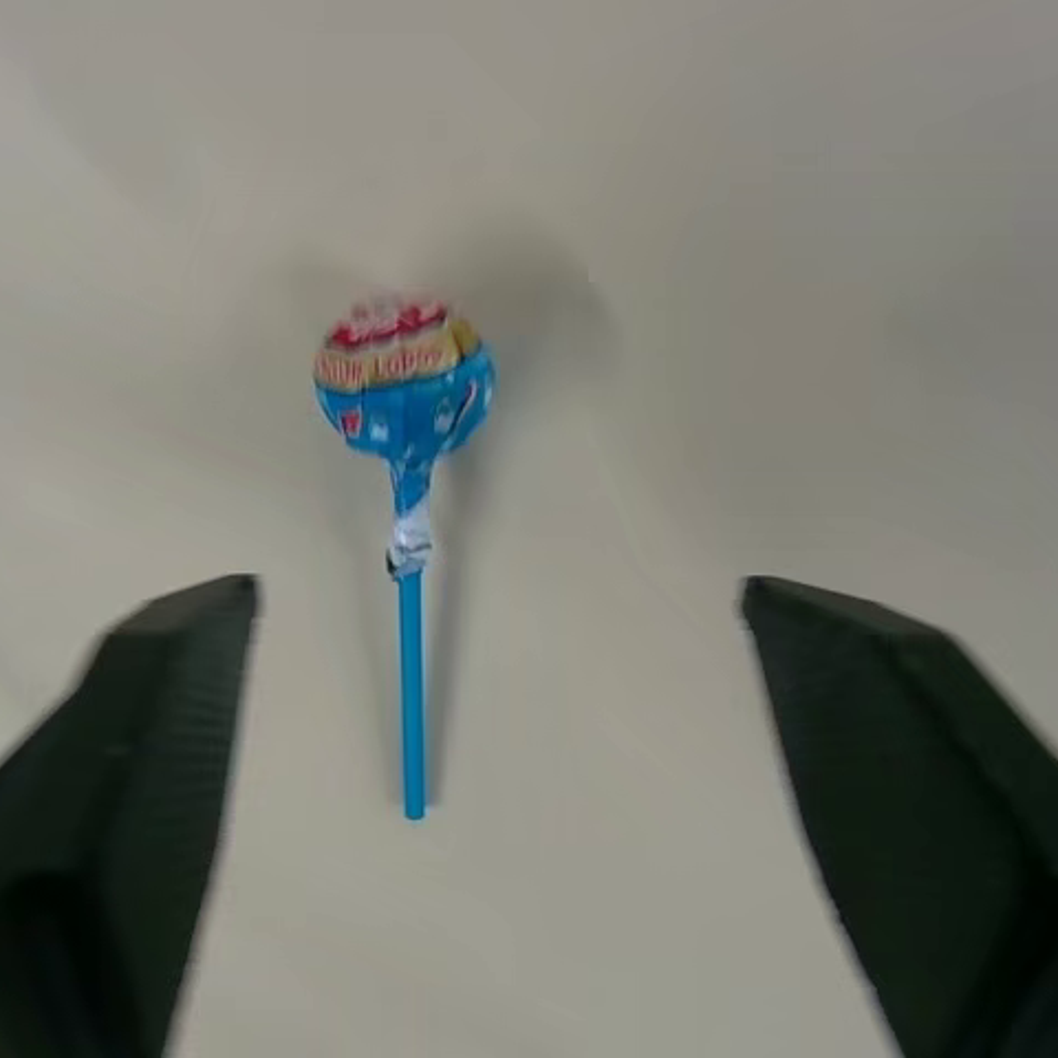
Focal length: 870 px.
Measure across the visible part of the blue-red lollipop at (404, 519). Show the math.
Physical size: about 8.7 cm
Edges: (404, 300), (404, 812)
Apparent size = 812 - 300 = 512 px
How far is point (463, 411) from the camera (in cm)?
13.4
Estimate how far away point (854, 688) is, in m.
0.08
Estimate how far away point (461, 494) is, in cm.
14.4
